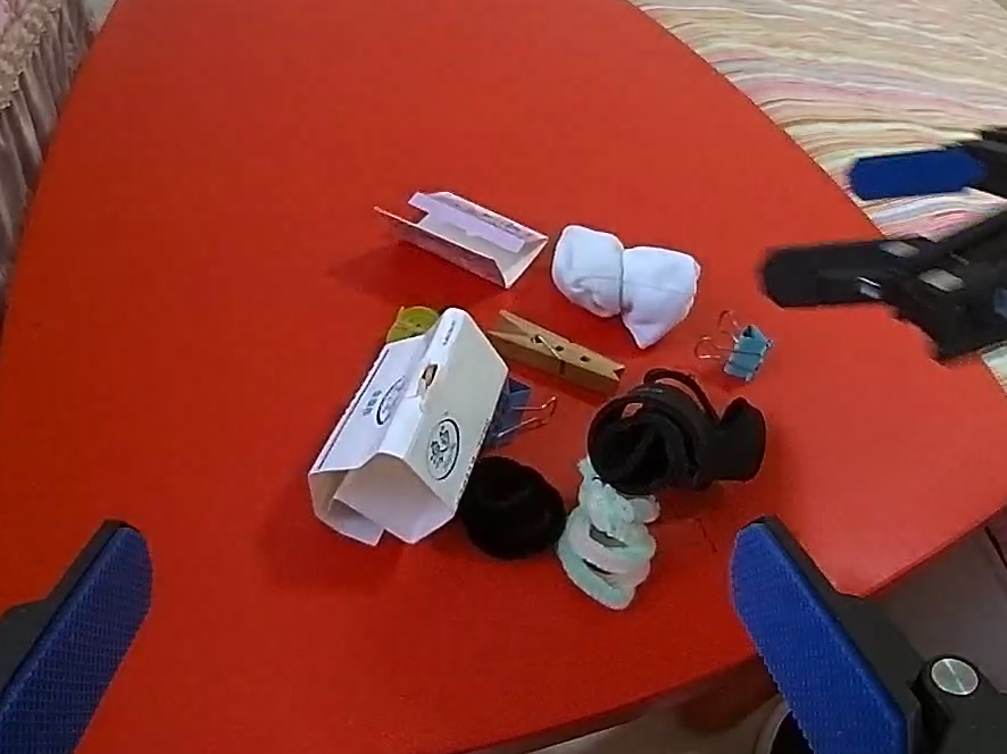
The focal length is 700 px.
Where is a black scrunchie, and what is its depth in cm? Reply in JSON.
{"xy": [509, 507], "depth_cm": 23.4}
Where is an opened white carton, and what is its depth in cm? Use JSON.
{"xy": [408, 429], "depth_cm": 20.7}
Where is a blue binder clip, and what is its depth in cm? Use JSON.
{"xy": [746, 350], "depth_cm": 29.8}
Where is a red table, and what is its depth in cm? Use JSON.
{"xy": [231, 158], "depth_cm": 40.2}
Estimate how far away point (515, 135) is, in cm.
43.9
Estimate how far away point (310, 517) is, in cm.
24.9
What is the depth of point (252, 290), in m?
0.325
